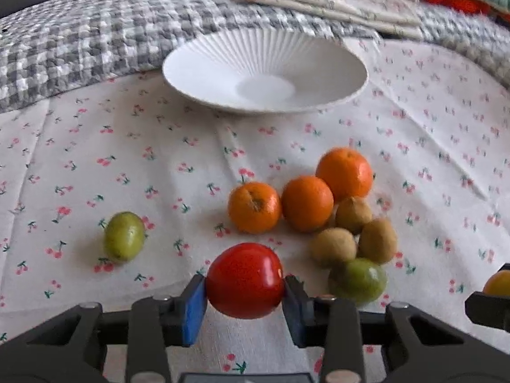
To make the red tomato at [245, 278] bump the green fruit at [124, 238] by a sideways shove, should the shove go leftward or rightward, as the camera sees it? leftward
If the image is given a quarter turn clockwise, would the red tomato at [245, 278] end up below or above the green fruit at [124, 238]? below
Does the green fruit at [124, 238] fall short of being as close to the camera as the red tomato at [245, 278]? yes
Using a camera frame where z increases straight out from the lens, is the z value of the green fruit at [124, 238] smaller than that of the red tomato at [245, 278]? no
